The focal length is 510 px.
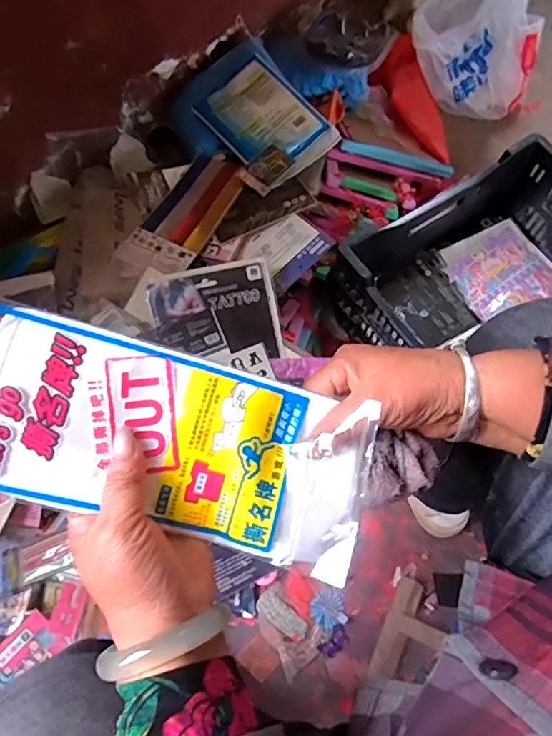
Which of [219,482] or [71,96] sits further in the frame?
[71,96]

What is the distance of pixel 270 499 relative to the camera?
0.312 meters

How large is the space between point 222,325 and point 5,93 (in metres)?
0.436

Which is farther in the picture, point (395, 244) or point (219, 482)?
point (395, 244)

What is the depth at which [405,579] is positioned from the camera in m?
0.722

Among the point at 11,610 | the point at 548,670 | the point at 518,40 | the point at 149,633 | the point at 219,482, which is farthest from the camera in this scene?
the point at 518,40

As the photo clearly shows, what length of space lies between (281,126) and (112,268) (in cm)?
37.7

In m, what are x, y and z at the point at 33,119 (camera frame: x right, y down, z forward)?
(-0.359, -0.369, 0.759)

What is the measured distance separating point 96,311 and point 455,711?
23.97 inches

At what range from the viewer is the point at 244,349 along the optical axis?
0.716 m

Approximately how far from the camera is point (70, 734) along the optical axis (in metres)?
0.287

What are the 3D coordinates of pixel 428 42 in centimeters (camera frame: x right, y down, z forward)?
(29.3, -62.4, 97.9)

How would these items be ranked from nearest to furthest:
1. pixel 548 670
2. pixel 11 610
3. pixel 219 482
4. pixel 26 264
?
pixel 548 670
pixel 219 482
pixel 11 610
pixel 26 264

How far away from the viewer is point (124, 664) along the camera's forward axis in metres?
0.266

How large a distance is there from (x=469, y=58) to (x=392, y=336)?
652 millimetres

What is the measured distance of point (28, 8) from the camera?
0.668 metres

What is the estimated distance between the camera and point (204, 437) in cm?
30.9

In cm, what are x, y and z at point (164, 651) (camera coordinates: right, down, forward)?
(-5.8, 14.9, 26.8)

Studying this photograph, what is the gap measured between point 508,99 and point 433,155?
0.289 meters

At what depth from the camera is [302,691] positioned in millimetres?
688

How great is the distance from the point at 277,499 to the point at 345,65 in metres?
0.885

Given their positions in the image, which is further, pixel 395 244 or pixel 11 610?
pixel 395 244

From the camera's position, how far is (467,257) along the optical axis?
2.977ft
